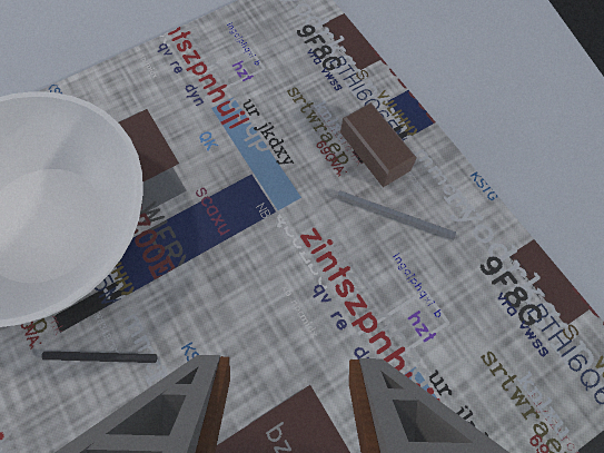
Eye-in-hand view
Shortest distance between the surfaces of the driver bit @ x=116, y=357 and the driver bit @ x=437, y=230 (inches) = 4.7
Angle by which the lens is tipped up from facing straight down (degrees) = 21
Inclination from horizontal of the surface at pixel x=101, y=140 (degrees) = 57
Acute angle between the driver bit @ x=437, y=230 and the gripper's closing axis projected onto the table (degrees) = 21
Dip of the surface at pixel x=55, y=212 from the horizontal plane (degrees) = 0
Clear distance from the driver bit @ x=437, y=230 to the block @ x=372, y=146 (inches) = 0.4
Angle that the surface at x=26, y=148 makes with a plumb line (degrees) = 47
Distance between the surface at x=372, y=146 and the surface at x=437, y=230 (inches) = 2.2
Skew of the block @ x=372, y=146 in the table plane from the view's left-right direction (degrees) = 57
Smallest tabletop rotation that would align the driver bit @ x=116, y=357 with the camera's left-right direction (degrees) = 1
